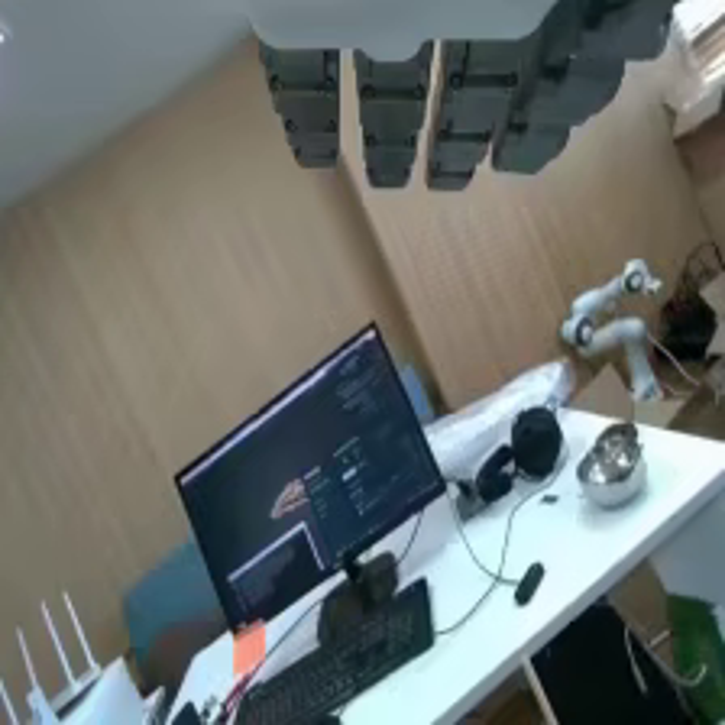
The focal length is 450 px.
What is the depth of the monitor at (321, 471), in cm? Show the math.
Physical size ≈ 53.2 cm
Endpoints: (205, 557), (410, 406)
Size in the image = √((410 - 205)² + (557 - 406)²) = 255 px
Depth = focal length · physical size / size in the image = 450 · 53.2 / 255 = 93.9 cm
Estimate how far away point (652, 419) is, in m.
2.009
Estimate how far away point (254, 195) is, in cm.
264.0
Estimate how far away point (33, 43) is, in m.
1.847
